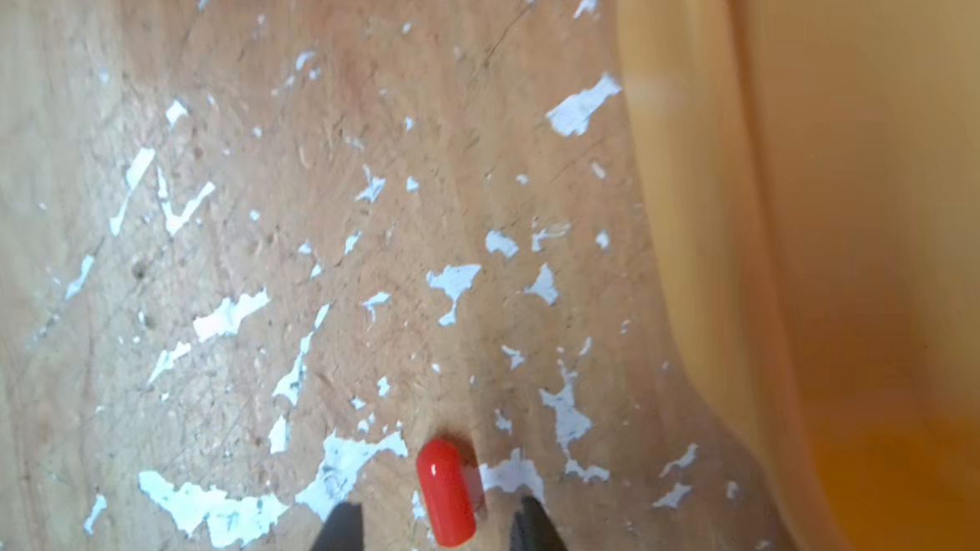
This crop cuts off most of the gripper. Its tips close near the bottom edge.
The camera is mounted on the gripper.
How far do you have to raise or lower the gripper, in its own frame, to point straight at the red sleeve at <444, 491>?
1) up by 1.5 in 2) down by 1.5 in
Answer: 2
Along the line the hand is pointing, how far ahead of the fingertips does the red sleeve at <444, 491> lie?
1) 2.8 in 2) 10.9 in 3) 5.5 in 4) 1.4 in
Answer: 4
